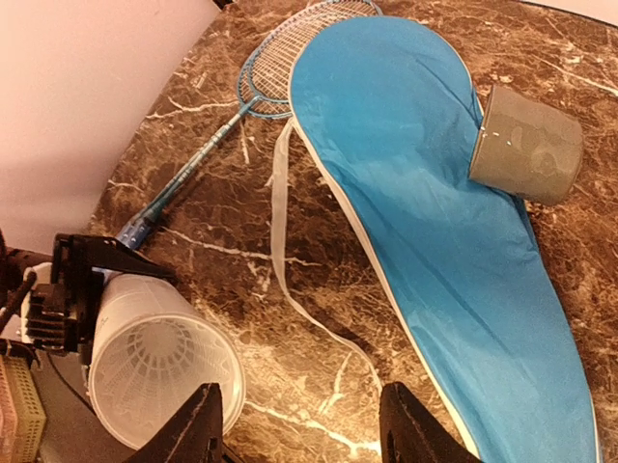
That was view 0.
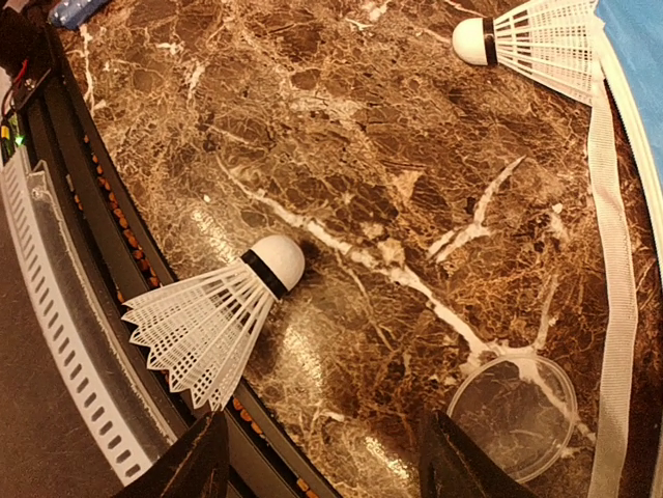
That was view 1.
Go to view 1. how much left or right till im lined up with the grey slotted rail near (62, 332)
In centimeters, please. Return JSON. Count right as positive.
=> {"right_cm": -18.3}
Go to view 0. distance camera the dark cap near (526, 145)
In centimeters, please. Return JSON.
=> {"value_cm": 20.6}
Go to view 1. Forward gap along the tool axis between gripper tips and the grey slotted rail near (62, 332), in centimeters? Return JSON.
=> {"value_cm": 9.2}
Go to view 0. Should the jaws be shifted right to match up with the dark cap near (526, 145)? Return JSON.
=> {"value": true}
